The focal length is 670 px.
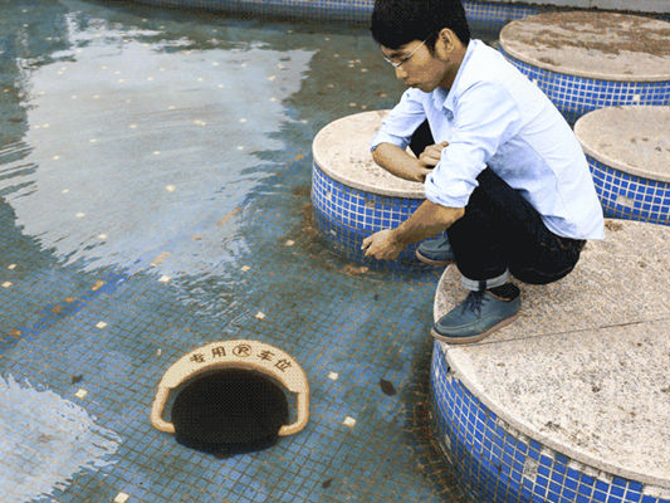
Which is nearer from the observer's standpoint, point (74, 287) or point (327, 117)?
point (74, 287)

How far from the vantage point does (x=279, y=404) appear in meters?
3.34

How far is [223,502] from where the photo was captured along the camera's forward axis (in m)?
2.87

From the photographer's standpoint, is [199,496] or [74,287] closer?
[199,496]

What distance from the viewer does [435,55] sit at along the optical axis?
7.89 ft

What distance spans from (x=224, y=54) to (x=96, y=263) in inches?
165

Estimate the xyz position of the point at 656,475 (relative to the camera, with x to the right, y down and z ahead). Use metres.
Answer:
(1.09, 0.76, 2.31)

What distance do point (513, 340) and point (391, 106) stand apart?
3968 millimetres

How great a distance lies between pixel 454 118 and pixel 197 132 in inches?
152

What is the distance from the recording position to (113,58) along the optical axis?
7.63 meters

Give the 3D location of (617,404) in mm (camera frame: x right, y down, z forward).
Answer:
(1098, 593, 2631)

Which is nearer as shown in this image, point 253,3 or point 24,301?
point 24,301

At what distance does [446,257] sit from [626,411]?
1.18 meters

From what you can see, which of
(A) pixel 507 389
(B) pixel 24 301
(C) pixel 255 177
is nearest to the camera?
(A) pixel 507 389

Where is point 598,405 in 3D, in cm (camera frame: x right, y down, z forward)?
(102, 60, 263)

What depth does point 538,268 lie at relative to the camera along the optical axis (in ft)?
9.43

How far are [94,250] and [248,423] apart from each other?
189 centimetres

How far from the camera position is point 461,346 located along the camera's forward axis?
2.92 meters

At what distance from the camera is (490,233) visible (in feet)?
9.12

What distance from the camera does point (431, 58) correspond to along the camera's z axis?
2.41 meters

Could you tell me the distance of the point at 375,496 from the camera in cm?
291

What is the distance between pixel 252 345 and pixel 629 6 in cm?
720

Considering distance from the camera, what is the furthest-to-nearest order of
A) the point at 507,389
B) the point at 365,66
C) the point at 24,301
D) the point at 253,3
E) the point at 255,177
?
the point at 253,3, the point at 365,66, the point at 255,177, the point at 24,301, the point at 507,389
